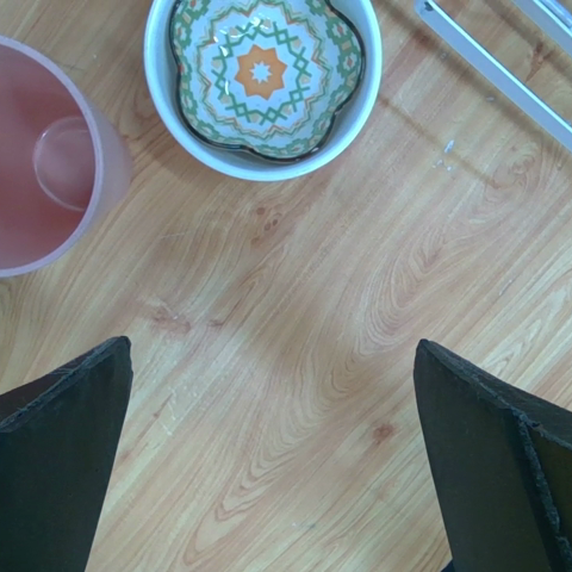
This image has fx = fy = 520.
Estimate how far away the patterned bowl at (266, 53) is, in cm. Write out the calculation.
Actual span: about 9.5 cm
Edges: (178, 81), (360, 81)
Span in pixels = 360 - 178 = 182 px
Depth = focal length * actual span / span in pixels = 520 * 9.5 / 182 = 27.1 cm
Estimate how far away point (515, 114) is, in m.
0.32
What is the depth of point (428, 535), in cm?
38.7
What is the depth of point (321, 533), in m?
0.38
